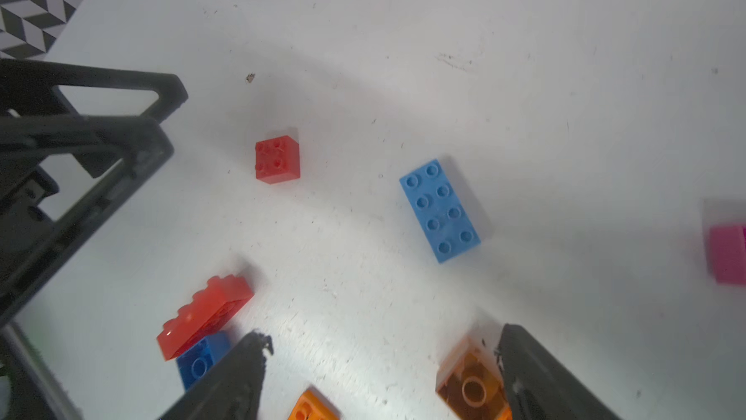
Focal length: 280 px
Operator: Does the blue brick at (451, 235) lie on the left-hand or right-hand side of the gripper?
Robot: Going by the photo, right.
Operator: Quick check: fingertips to the blue brick at (451, 235), along the approach axis, how far, in centimetres?
Robot: Around 9.3 cm to go.
